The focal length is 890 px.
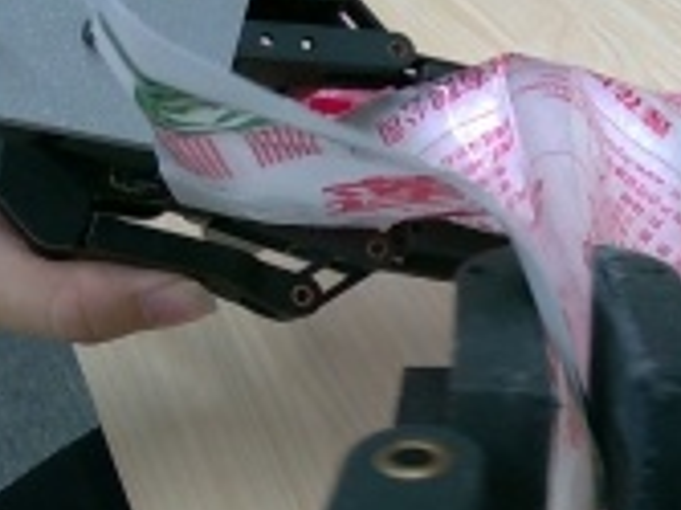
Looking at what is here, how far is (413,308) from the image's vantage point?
32.9 centimetres

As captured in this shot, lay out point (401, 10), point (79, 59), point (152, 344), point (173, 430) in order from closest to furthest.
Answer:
1. point (79, 59)
2. point (173, 430)
3. point (152, 344)
4. point (401, 10)

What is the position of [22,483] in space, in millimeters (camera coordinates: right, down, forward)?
(-156, 115, 472)

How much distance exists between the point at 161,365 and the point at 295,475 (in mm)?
80

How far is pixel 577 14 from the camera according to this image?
395 mm

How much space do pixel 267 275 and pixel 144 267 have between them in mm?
28

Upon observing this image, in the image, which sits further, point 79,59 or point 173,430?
point 173,430

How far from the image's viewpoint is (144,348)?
0.364m

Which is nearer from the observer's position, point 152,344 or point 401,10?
point 152,344

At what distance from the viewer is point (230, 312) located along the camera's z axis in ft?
1.178

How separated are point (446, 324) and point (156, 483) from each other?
11.6cm

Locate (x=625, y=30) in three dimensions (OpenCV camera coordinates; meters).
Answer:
(0.127, -0.100, 0.379)

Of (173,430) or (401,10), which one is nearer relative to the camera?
(173,430)

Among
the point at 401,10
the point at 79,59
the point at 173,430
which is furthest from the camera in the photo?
the point at 401,10

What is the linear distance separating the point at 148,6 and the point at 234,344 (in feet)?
0.688

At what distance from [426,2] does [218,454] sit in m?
0.242

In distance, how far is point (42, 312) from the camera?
22.3 cm

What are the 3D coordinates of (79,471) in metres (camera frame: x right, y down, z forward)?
(-0.125, 0.106, 0.457)

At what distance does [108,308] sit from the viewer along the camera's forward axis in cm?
22.1

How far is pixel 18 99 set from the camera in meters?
0.153

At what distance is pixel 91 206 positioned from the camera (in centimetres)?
21.2

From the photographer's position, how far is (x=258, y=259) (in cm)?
21.6
